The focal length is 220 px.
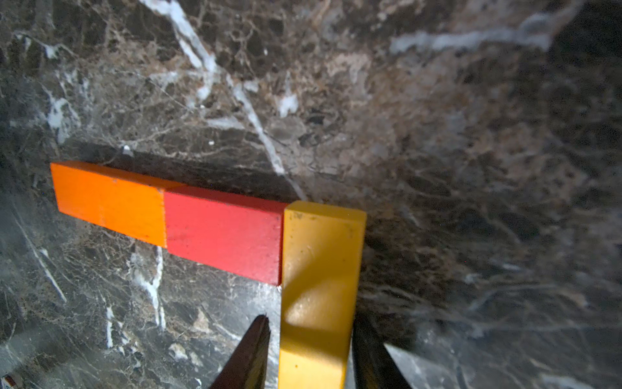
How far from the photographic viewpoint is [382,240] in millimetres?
86

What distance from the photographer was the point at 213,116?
100mm

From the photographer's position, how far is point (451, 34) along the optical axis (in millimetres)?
67

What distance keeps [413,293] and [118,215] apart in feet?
0.48

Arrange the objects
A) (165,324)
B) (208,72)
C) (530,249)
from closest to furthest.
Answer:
1. (530,249)
2. (208,72)
3. (165,324)

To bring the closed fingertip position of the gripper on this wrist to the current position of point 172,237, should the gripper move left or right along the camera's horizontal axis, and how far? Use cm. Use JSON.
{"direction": "left", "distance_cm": 6.4}

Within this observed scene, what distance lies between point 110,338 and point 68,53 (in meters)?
0.19

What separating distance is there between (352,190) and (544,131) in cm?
5.8

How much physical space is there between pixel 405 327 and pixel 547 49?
3.81 inches

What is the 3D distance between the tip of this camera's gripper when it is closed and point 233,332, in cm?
5.5

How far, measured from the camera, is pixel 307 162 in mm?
90

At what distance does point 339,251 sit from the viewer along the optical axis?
0.08m

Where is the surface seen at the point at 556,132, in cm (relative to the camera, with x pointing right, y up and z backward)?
(7.2, 1.8, -6.3)

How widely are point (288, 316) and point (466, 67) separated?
10.1 cm

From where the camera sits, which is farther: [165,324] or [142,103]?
[165,324]

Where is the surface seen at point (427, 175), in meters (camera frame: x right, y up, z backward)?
(0.042, 0.008, -0.076)

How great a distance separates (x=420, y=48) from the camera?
70mm

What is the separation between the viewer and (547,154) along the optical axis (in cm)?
6.5

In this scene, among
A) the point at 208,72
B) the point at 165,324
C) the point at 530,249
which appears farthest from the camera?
the point at 165,324

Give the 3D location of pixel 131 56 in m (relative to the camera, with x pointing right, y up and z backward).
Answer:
(-0.088, 0.067, -0.109)

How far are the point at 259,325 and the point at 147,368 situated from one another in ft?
0.47

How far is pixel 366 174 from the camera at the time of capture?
83 millimetres

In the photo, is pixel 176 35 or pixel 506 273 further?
pixel 176 35

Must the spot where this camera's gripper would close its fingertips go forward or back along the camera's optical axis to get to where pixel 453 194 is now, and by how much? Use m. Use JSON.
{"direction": "back", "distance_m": 0.020}

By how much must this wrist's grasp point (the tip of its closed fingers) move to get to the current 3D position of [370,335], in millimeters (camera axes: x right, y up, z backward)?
(22, 5, 16)

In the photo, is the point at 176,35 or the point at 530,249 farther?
the point at 176,35

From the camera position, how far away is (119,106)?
0.389ft
